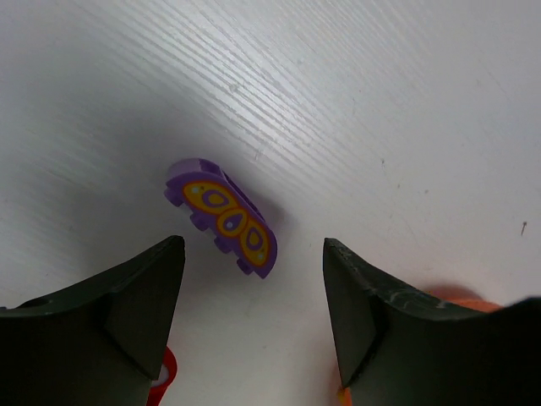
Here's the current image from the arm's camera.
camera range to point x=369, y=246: 20 cm
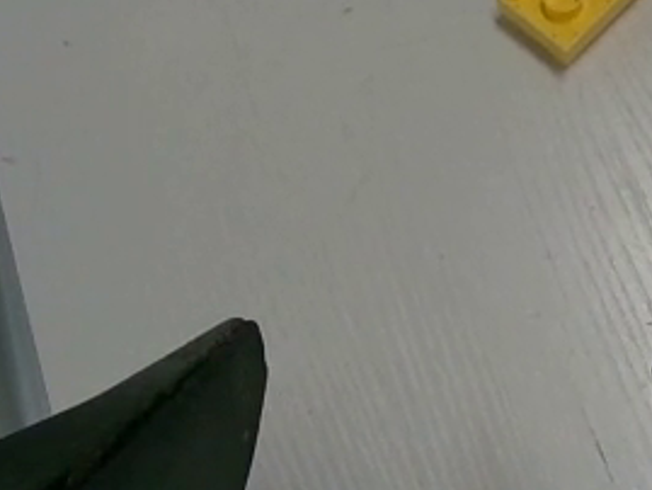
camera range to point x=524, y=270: 29 cm
